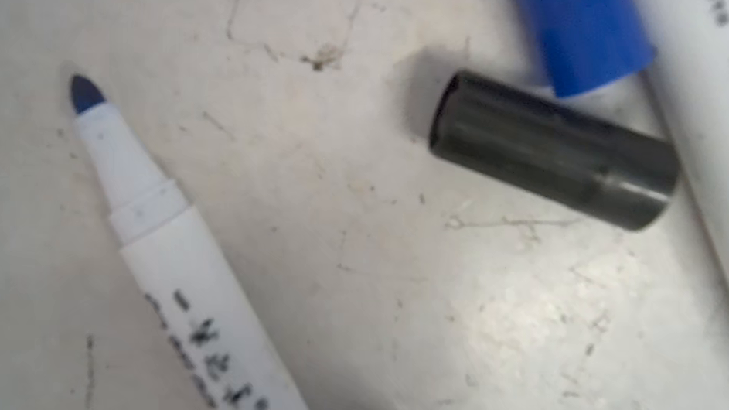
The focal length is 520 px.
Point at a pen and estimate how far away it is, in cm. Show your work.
Location: (169, 247)
Opposite edges: (197, 389), (273, 347)
Size in pixels = √((273 − 197)² + (389 − 347)²) = 87 px
Physical size ≈ 1.4 cm
Depth = focal length × physical size ÷ size in pixels = 520 × 1.4 ÷ 87 = 8.4 cm
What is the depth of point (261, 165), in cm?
8.8
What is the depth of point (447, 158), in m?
0.081
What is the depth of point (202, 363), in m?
0.089
